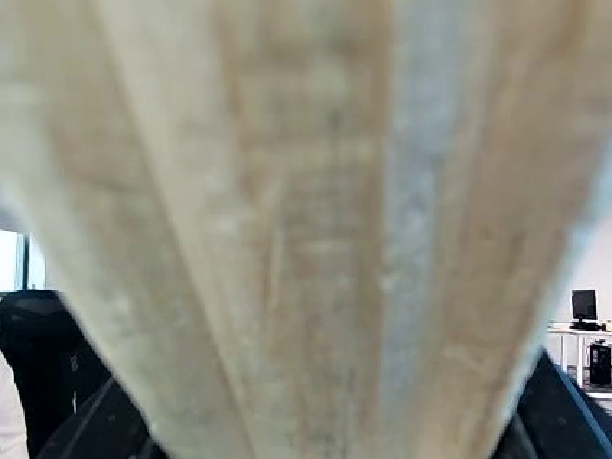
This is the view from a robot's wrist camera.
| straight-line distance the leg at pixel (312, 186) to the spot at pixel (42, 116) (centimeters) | 2.6 |
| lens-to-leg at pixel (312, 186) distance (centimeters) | 4.3 |
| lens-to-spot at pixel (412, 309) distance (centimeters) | 4.8 |
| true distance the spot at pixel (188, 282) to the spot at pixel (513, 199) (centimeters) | 3.5 |
